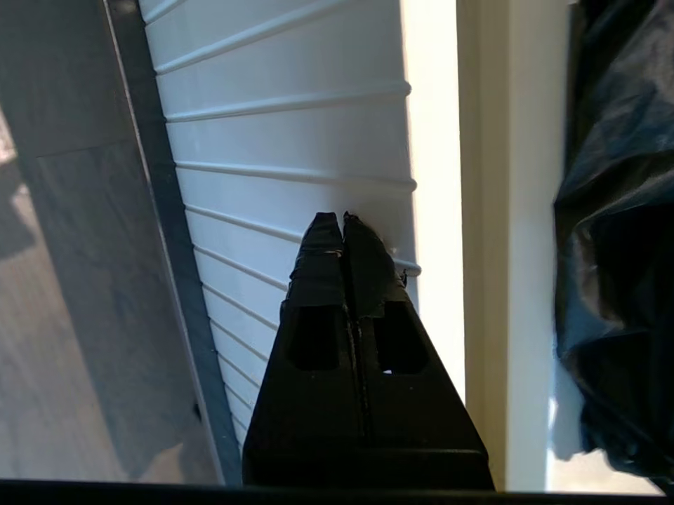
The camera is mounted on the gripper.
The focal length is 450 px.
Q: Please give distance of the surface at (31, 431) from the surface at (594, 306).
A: 51.6 cm.
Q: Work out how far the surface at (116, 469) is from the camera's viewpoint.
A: 50.0 cm.
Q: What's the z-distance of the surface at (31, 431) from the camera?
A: 43.5 cm.
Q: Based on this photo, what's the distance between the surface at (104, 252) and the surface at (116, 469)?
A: 25.7 cm.
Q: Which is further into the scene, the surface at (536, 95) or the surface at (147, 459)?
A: The surface at (147, 459).
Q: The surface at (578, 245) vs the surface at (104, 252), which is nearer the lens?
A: The surface at (578, 245).
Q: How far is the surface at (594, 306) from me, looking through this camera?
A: 13.8 cm.
